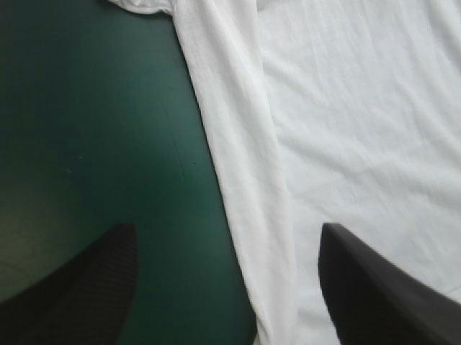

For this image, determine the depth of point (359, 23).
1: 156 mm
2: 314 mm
2
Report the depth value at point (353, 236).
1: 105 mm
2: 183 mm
1
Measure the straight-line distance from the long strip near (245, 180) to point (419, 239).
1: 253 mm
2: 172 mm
2
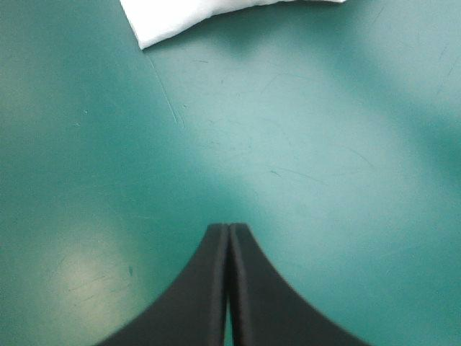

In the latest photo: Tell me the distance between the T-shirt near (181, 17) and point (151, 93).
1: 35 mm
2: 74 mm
2
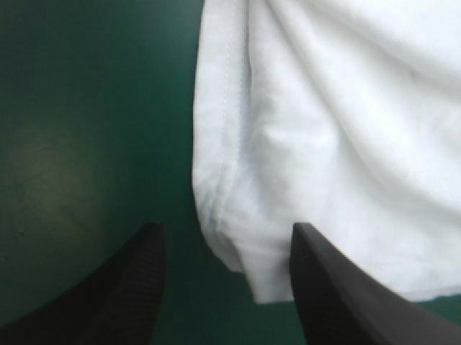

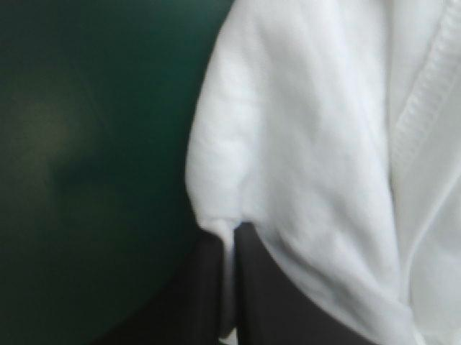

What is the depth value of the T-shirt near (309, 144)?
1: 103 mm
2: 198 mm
1
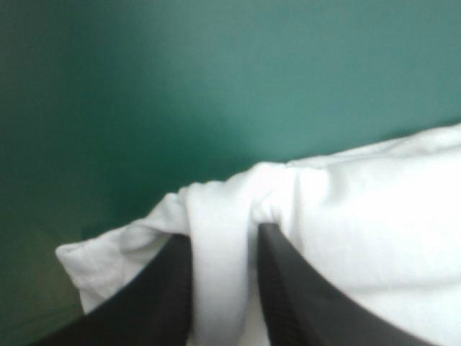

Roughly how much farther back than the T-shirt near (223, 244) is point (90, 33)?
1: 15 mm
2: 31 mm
2
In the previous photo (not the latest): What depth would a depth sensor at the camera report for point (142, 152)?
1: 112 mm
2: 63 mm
1
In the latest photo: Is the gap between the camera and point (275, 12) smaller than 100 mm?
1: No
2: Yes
1
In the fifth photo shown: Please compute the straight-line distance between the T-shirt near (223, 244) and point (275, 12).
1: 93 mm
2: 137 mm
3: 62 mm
1
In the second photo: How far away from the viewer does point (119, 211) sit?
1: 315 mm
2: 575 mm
1
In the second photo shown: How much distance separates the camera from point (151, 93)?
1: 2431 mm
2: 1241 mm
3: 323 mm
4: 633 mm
3
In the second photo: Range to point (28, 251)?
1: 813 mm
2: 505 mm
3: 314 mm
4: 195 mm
3
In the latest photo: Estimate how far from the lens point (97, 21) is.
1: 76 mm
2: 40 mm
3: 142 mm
3
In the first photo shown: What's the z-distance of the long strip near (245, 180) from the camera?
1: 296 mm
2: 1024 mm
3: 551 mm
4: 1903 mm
1
